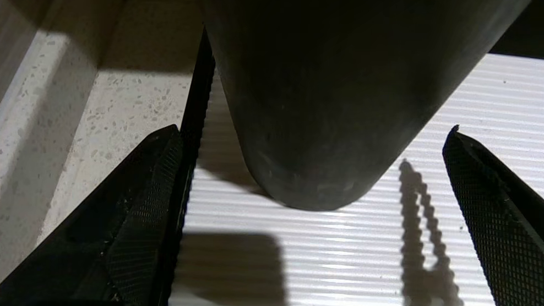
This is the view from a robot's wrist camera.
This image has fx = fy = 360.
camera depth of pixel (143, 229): 3.5in.
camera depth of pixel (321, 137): 3.4in.
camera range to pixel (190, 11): 11.5in.
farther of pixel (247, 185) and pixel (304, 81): Pixel (247, 185).
